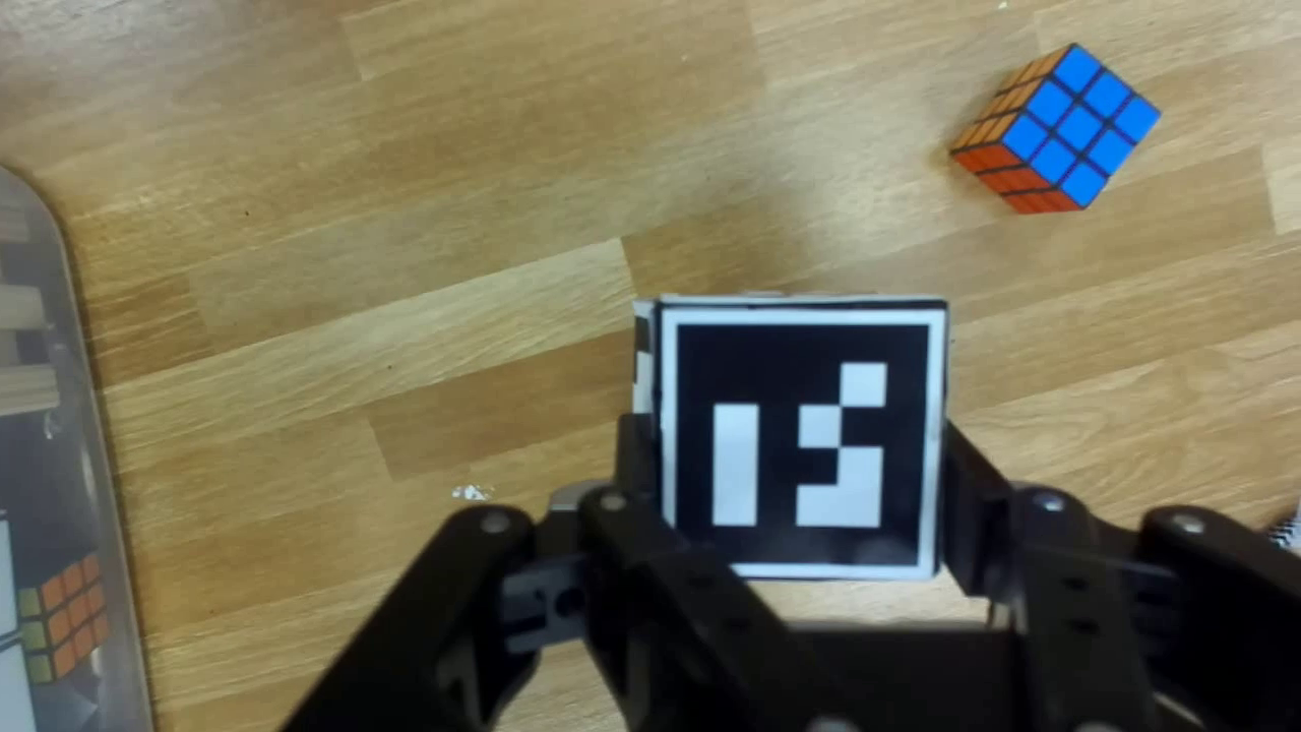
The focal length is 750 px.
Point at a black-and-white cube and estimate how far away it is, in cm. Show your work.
Pixel: (793, 392)
Endpoints: (659, 437), (941, 437)
Size in the image = 941 - 659 = 282 px
Actual size ≈ 5.5 cm
Depth = focal length × actual size / size in the image = 750 × 5.5 / 282 = 14.6 cm
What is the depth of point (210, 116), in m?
0.218
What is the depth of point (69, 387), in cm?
21.9
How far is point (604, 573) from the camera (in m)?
0.111
